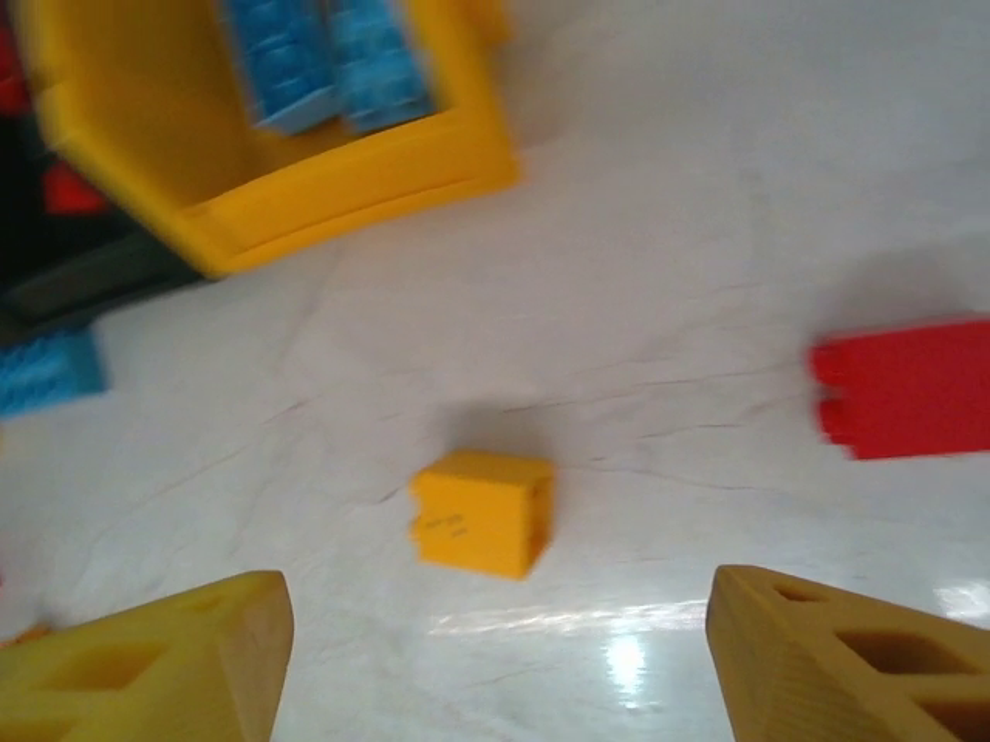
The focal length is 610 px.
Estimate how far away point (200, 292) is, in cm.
26.7
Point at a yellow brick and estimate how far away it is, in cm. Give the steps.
Location: (480, 512)
Opposite edges: (472, 570), (488, 452)
Apparent size = √((488 - 472)² + (570 - 452)²) = 119 px
Real size ≈ 4.1 cm
Depth = focal length × real size / apparent size = 610 × 4.1 / 119 = 21.0 cm
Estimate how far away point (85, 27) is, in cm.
17.8
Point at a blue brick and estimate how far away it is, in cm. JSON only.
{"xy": [48, 371], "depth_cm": 28.1}
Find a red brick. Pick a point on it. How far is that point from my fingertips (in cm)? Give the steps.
Where the fingertips would meet: pixel (497, 602), depth ≈ 9.3 cm
Red brick: pixel (907, 387), depth ≈ 15.1 cm
Ahead = object depth - fingertip depth = 15.1 - 9.3 = 5.8 cm
Right of the fingertips ≈ 10.4 cm
Down from the fingertips ≈ -3.2 cm
Distance = √(ahead² + right² + down²) = √(5.8² + 10.4² + (-3.2)²) = 12.3 cm
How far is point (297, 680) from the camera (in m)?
0.274
